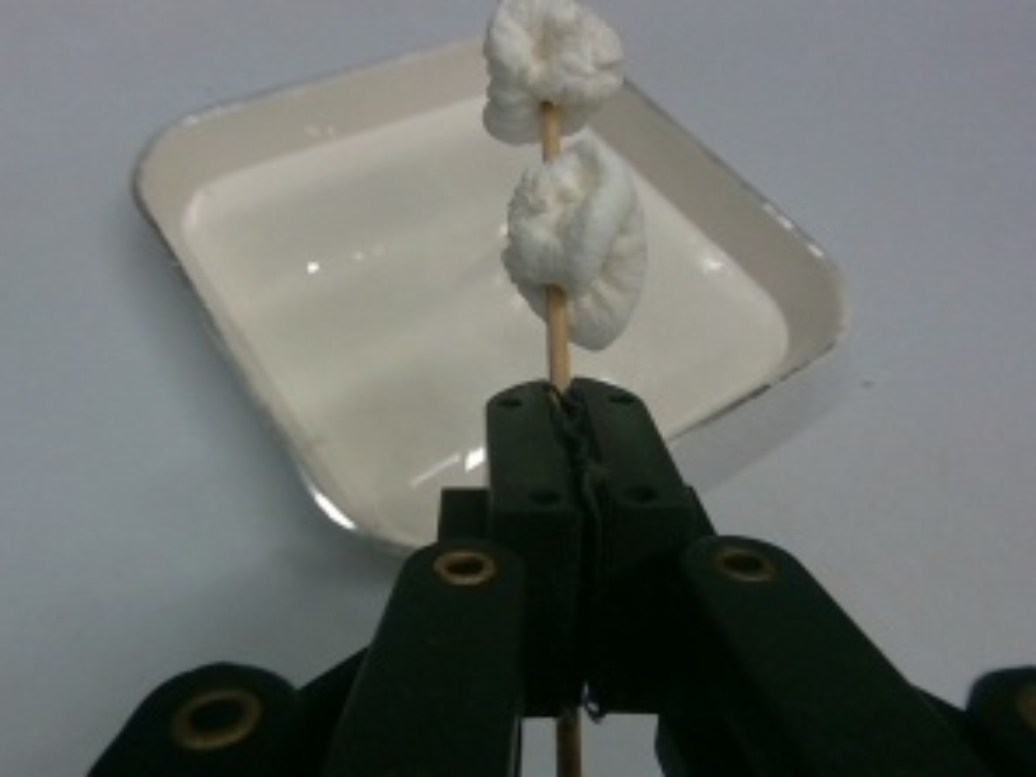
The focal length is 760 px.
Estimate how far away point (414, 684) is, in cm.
5.8
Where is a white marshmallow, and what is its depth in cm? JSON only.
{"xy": [551, 47], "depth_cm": 10.0}
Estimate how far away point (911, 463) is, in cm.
19.5
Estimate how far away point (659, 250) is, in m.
0.23
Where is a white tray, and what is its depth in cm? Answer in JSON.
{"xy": [323, 190], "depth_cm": 22.3}
